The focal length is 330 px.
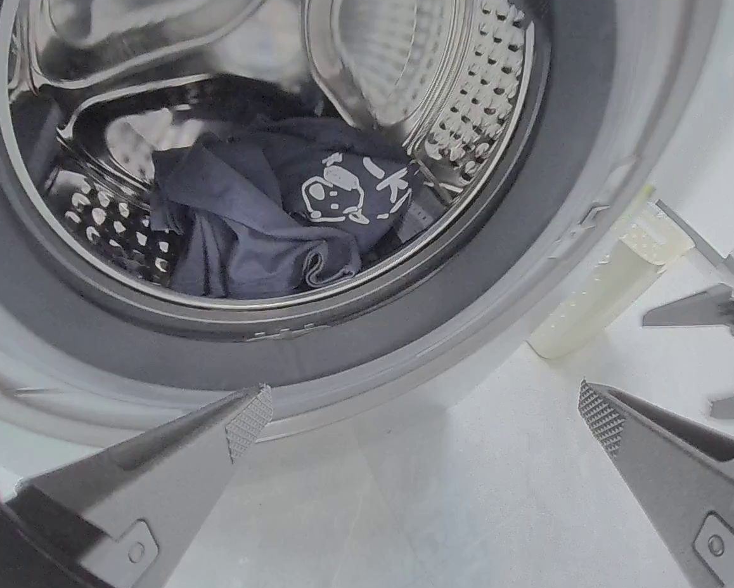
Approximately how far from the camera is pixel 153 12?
20.1 cm

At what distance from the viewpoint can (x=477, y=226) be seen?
24.8 centimetres

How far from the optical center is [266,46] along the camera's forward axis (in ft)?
0.856

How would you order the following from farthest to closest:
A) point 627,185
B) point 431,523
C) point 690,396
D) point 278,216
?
point 690,396 → point 431,523 → point 278,216 → point 627,185

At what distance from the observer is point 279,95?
30.9 cm

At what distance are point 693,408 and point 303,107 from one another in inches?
48.78

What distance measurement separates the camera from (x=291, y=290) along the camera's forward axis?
0.971ft

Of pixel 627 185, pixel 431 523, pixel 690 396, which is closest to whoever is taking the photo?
pixel 627 185

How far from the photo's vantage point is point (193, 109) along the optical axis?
293mm

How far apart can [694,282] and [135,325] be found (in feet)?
6.656

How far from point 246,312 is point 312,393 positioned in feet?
0.266

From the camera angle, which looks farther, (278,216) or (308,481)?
(308,481)

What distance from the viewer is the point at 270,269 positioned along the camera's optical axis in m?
0.292

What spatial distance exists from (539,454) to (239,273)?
614mm

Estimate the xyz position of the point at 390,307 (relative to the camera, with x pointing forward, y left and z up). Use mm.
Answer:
(278, -20, -11)

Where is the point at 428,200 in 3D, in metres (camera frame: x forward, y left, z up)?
(0.313, -0.060, 0.092)

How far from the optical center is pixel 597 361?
739 millimetres

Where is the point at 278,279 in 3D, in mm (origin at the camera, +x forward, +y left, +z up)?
(293, 78, 12)

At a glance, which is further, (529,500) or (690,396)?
(690,396)

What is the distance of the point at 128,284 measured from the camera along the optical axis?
19.7 cm

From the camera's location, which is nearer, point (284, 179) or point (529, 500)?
point (284, 179)

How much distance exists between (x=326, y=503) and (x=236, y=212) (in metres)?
0.425

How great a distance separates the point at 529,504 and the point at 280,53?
756 mm
